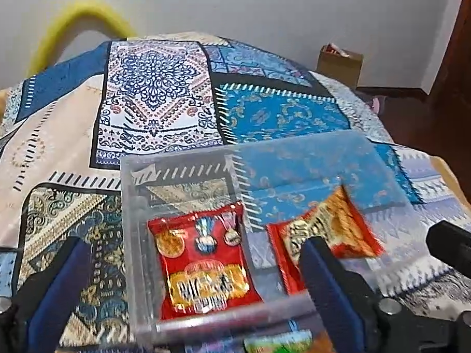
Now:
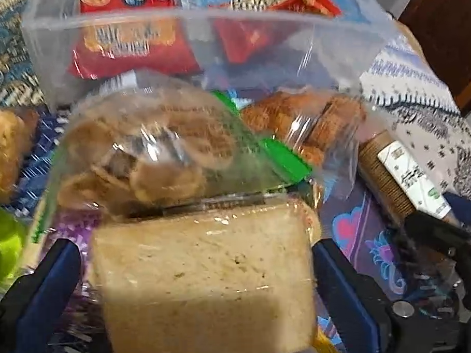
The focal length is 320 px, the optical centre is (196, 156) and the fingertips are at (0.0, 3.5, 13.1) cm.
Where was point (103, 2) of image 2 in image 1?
[179, 252]
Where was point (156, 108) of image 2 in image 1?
out of view
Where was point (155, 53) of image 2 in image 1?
[231, 305]
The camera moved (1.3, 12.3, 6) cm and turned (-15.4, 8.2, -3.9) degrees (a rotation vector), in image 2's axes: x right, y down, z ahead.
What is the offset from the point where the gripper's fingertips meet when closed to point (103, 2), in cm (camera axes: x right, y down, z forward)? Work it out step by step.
Same point in image 1: (179, 252)
Lens distortion: too large to triangulate
Depth by eye ≈ 21.5 cm
Right of the camera ≈ -7.0 cm
Down from the camera ≈ -11.6 cm
From the fingertips = (right, down, depth) - fingertips = (-7.0, -11.6, 21.5) - (0.0, 3.5, 13.1) = (-7.0, -15.1, 8.4) cm
Would the fingertips close on that exact spot? no
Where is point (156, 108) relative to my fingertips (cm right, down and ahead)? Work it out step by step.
Same point in image 1: out of view, so can't triangulate
Depth by eye ≈ 12.2 cm
Right of the camera = (x - centre x) * depth / focal length = (156 - 196) * 12.2 / 320 = -1.5 cm
Down from the camera = (y - centre y) * depth / focal length = (108 - 156) * 12.2 / 320 = -1.8 cm
From the fingertips = (right, down, depth) - fingertips = (-1.5, -1.8, 12.2) - (0.0, 3.5, 13.1) = (-1.5, -5.3, -0.9) cm
Would the fingertips close on that exact spot? no
